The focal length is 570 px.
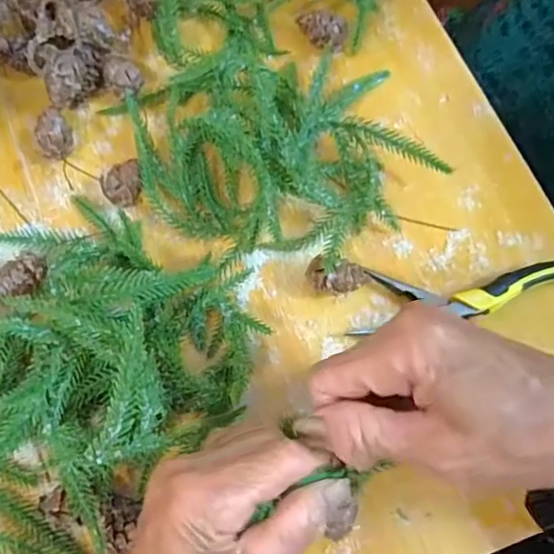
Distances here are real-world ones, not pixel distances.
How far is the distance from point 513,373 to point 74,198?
0.268 metres

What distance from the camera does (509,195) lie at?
371mm

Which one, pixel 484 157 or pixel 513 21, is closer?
pixel 484 157

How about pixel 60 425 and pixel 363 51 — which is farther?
pixel 363 51

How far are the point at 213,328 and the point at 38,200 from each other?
0.139 metres

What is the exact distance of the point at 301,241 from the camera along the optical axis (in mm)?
347

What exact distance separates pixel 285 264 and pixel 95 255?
112 millimetres

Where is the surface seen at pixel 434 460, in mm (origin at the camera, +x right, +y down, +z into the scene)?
(55, 66, 203)

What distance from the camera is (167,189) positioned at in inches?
13.69

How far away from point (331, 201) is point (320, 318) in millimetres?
68

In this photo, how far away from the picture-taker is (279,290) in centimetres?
33.8

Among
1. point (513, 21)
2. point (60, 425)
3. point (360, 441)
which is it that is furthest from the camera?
point (513, 21)

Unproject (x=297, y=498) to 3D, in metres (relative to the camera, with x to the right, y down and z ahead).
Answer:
(0.008, 0.090, 0.224)

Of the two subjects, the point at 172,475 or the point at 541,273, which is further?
the point at 541,273

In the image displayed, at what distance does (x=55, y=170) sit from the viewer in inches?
14.04

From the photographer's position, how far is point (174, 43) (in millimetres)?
365

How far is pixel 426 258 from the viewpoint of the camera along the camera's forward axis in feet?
1.160

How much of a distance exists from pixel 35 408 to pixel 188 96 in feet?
0.738

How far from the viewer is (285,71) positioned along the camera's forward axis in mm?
396

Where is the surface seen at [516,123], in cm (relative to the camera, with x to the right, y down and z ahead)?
(22.6, -14.5, 57.7)

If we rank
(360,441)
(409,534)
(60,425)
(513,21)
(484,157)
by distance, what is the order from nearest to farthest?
1. (360,441)
2. (60,425)
3. (409,534)
4. (484,157)
5. (513,21)

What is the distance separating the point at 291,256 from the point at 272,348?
58mm

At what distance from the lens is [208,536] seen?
0.654ft
